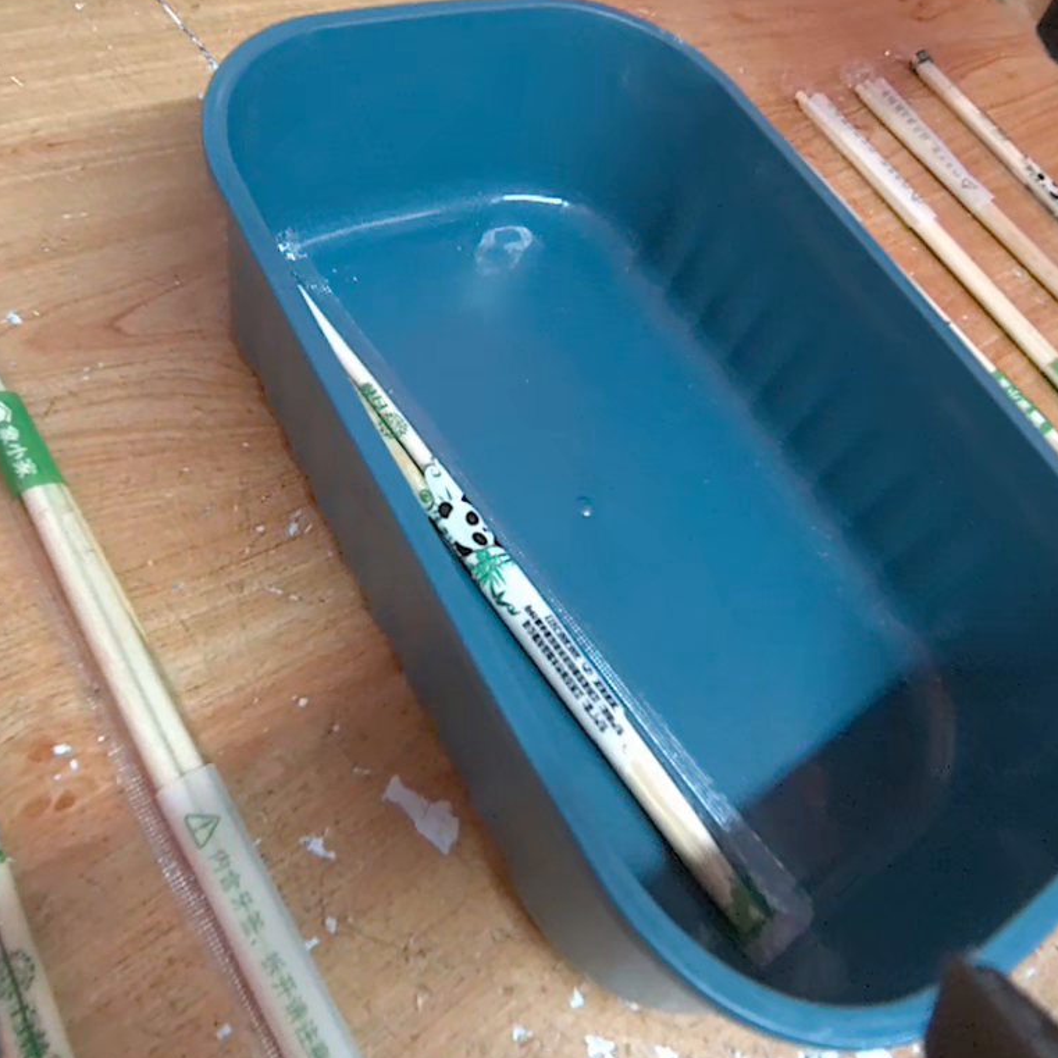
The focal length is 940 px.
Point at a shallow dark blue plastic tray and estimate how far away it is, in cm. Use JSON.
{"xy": [684, 383], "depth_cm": 29.5}
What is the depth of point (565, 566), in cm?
24.8
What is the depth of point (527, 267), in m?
0.300
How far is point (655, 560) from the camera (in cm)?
25.7
